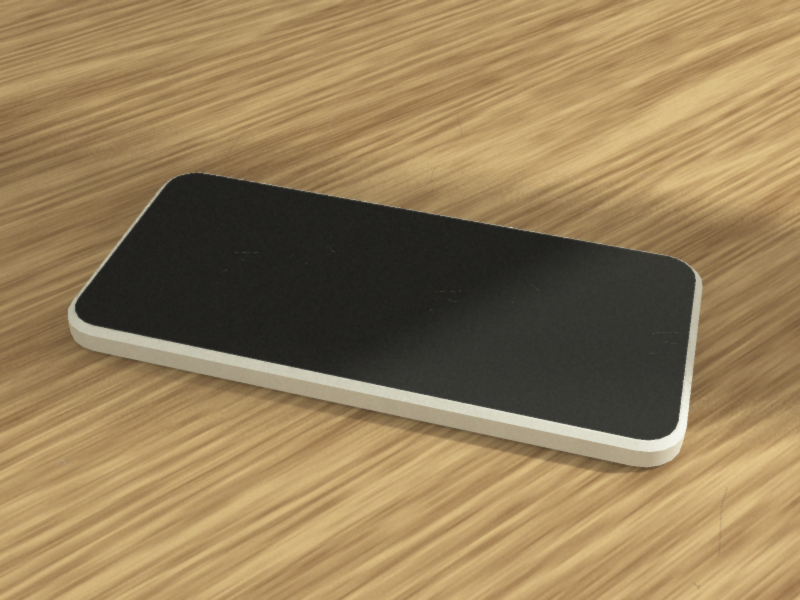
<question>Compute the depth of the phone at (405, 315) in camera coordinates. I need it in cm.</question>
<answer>28.5 centimeters.</answer>
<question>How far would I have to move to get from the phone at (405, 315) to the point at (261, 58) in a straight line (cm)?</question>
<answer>15.5 centimeters.</answer>
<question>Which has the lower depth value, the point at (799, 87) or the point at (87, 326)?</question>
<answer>The point at (87, 326).</answer>
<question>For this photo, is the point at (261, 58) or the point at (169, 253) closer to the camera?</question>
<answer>The point at (169, 253).</answer>
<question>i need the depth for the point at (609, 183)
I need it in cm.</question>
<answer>34.7 centimeters.</answer>
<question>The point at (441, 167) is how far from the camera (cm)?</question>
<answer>35.2 centimeters.</answer>
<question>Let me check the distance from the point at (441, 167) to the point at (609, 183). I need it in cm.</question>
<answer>5.1 centimeters.</answer>
